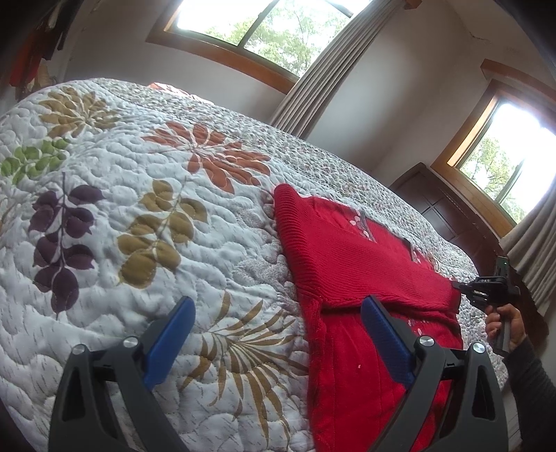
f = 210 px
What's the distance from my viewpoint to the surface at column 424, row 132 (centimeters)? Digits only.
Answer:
165.2
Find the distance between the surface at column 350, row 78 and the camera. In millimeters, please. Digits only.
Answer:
1439
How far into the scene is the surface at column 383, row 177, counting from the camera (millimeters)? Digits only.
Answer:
2055
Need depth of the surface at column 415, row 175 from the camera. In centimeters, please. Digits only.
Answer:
161.1
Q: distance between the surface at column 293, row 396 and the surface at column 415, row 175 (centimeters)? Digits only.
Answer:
206.5
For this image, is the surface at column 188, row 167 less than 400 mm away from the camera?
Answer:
yes
